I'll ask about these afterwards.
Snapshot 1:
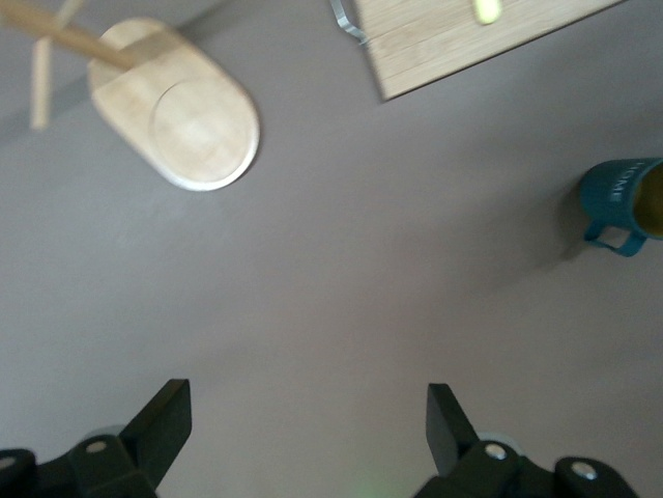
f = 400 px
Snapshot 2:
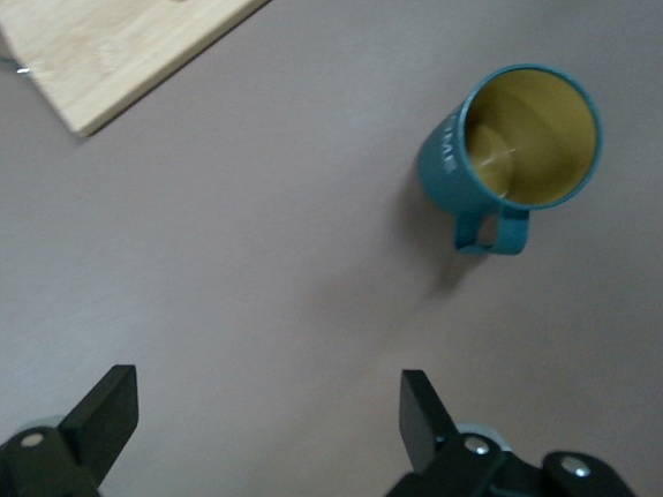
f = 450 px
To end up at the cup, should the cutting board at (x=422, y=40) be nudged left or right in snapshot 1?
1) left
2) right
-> 2)
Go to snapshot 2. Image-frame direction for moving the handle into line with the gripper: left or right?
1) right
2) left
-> 2)
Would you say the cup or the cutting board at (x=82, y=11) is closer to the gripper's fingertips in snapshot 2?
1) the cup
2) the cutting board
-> 1)
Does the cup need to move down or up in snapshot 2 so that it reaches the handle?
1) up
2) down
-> 2)
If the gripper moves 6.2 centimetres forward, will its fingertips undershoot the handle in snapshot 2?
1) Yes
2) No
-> 1)
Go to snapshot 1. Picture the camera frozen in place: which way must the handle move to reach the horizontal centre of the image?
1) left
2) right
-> 1)
